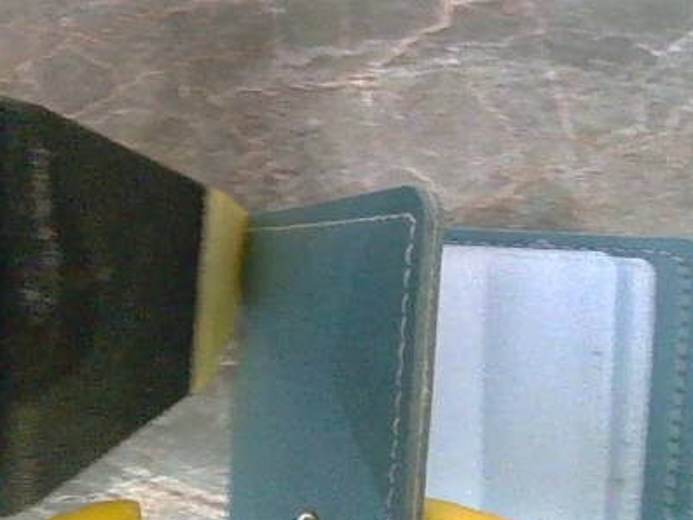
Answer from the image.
The spot at (x=86, y=208) is how far from the camera (centimeters)? Answer in JSON. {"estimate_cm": 8.9}
which is deeper the spot at (x=407, y=278) or the spot at (x=494, y=65)
Answer in JSON. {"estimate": "spot at (x=494, y=65)"}
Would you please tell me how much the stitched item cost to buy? Can't tell from the photo.
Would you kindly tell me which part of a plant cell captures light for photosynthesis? The chloroplast
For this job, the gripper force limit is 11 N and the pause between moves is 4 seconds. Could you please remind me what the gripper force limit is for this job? 11 N
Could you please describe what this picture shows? A teal card holder with pale stitching lies open on a marbled grey-brown surface, with its clear plastic sleeves showing, a black and yellow object at the left and bits of yellow at the bottom edge.
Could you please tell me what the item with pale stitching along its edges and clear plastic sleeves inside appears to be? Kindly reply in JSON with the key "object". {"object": "card holder"}
